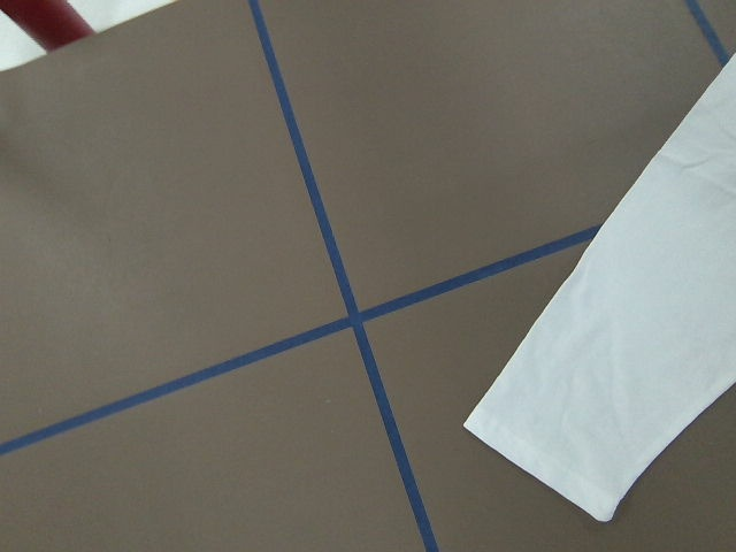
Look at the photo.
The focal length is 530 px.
### please estimate depth for the spot at pixel (86,351)
Give it in inches.
20.2 inches.

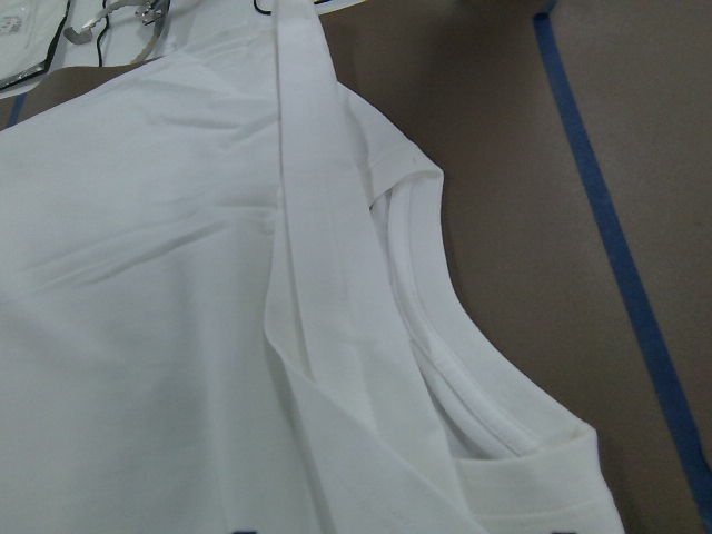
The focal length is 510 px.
### please estimate depth for the spot at pixel (319,382)
Give it in inches.
9.6 inches.

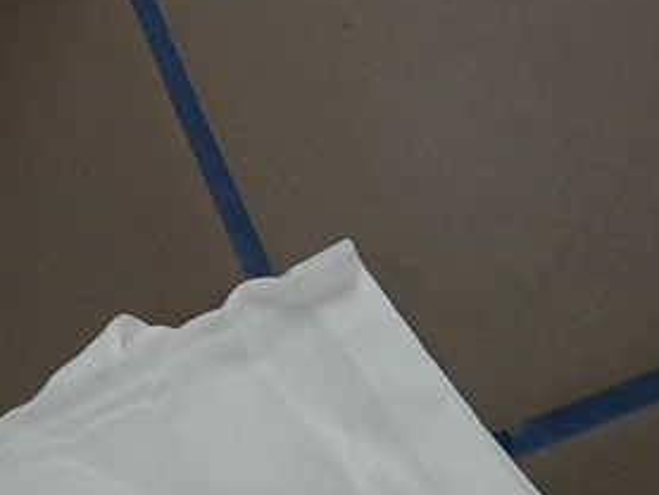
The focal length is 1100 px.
### please estimate depth for the spot at pixel (634,220)
Give it in inches.
15.5 inches.

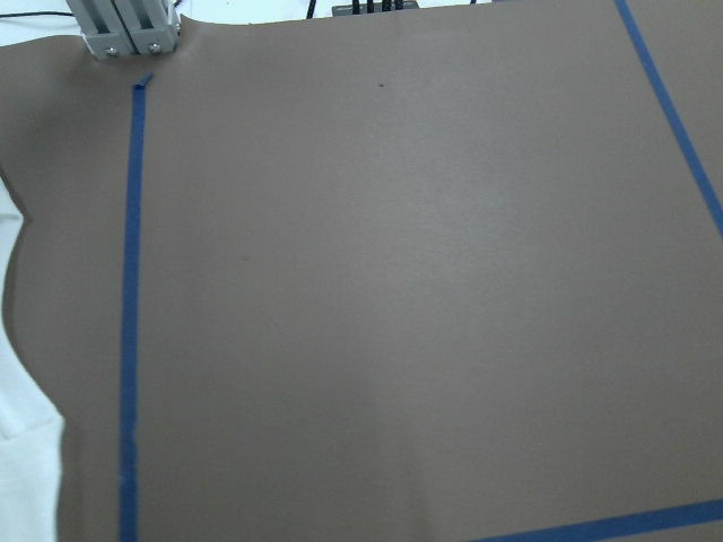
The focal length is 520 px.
### please estimate depth for the spot at pixel (98,185)
Give it in inches.
14.5 inches.

